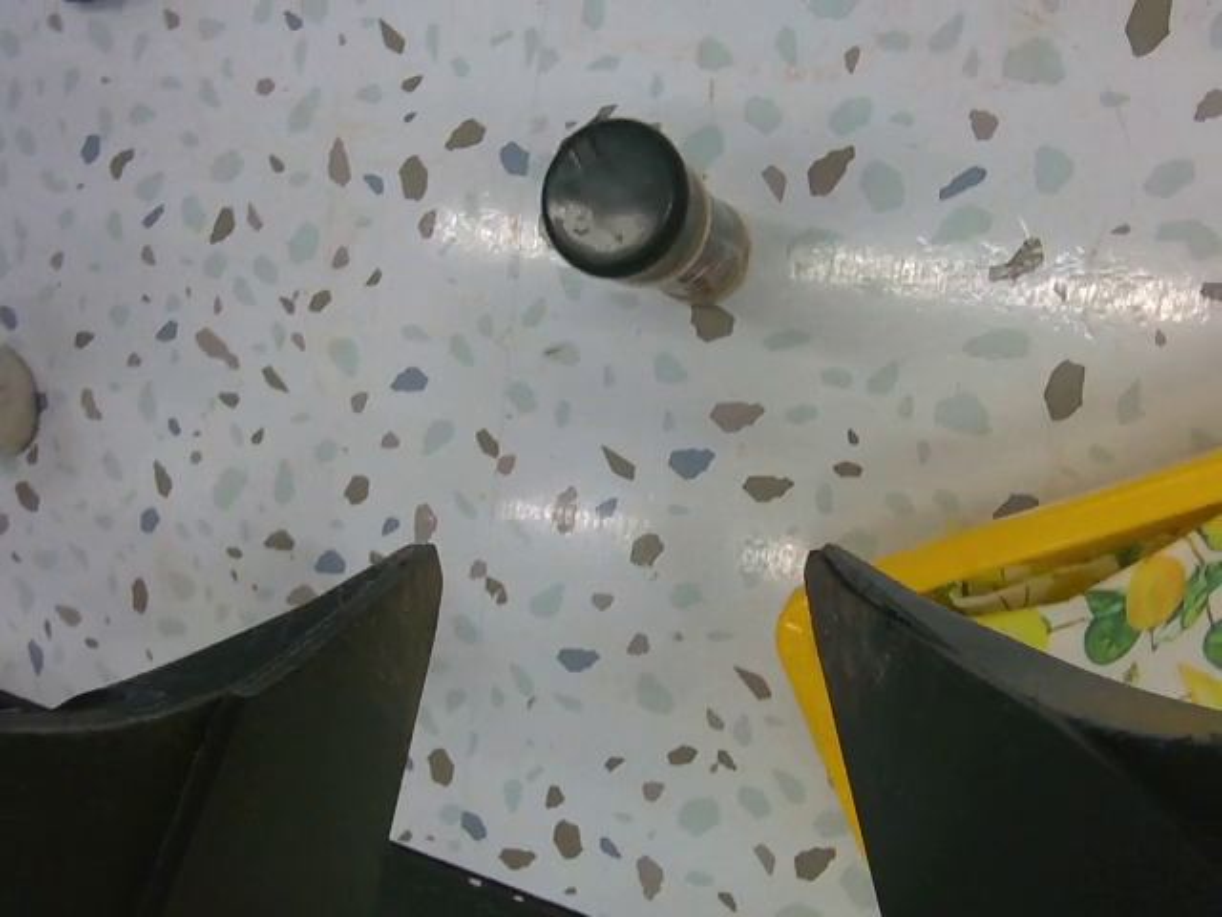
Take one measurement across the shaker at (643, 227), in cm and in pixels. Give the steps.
Physical span: about 3.7 cm
Edge pixels: (629, 283), (667, 140)
Span in the image = sqrt((667 - 629)^2 + (283 - 140)^2) = 148 px
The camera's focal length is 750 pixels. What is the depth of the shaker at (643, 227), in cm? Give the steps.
Depth = focal length * physical span / span in the image = 750 * 3.7 / 148 = 18.8 cm
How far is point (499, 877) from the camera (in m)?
0.361
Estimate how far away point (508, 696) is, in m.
0.346
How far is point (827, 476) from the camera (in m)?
0.288
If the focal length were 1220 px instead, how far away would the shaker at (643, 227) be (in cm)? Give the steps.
Depth = focal length * physical span / span in the image = 1220 * 3.7 / 148 = 30.5 cm
